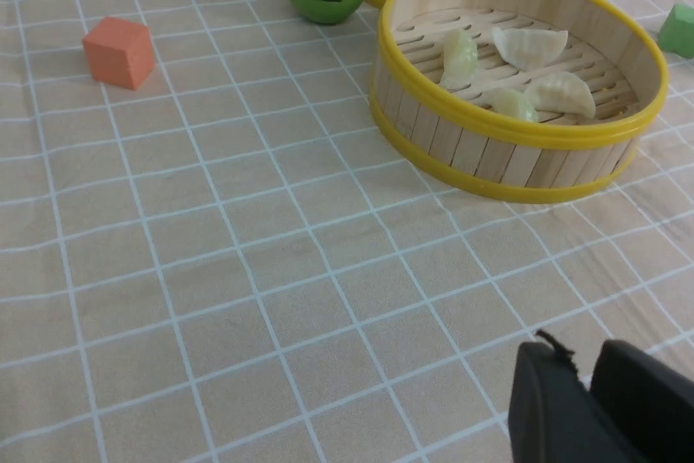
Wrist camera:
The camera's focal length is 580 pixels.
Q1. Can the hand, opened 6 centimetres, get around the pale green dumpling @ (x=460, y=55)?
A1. yes

